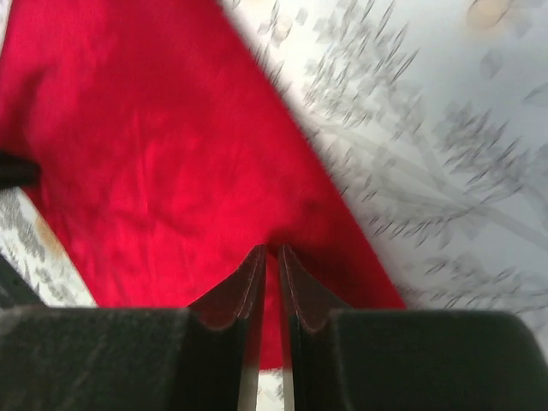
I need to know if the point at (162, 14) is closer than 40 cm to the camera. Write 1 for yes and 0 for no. 1
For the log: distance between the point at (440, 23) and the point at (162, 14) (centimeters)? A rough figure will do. 11
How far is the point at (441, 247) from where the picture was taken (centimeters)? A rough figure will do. 12
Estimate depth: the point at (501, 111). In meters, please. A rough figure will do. 0.10
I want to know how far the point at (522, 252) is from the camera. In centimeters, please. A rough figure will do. 10
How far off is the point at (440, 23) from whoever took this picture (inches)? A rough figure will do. 4
